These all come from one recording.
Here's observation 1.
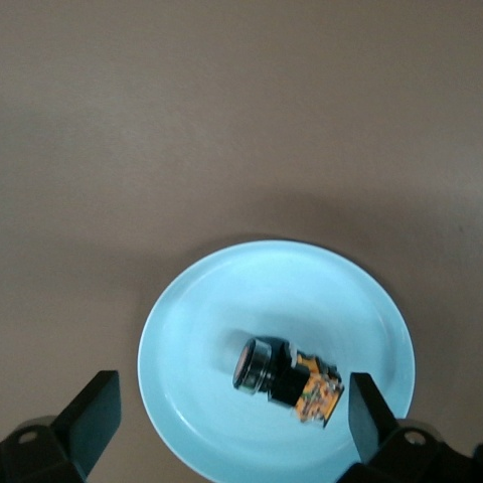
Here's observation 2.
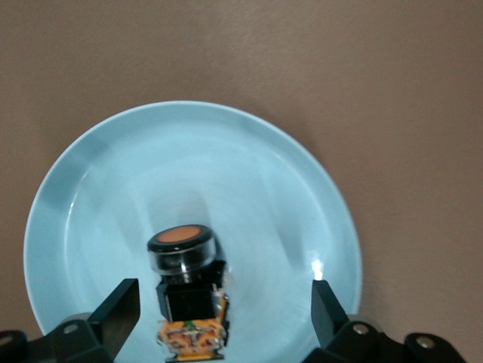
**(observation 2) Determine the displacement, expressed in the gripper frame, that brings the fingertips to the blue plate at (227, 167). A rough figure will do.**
0 cm to the right, 7 cm up and 1 cm forward to get there.

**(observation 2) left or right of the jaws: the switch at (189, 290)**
Left, as far as I can tell.

